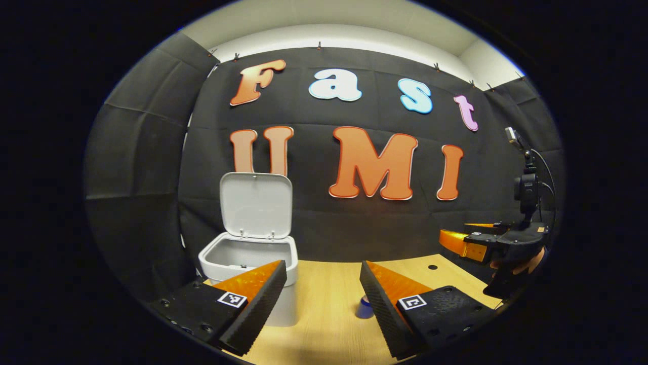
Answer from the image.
Distance, point (x=248, y=239) to point (x=409, y=242)? In inches, please. Answer: 29.8 inches.
Distance, point (x=245, y=251) to point (x=377, y=248)? In inches, please. Answer: 24.4 inches.
Distance, point (x=369, y=160) to point (x=250, y=164)? In inches, please. Answer: 21.5 inches.
What's farther from the viewpoint: point (x=377, y=248) or point (x=248, y=239)? Answer: Point (x=377, y=248).
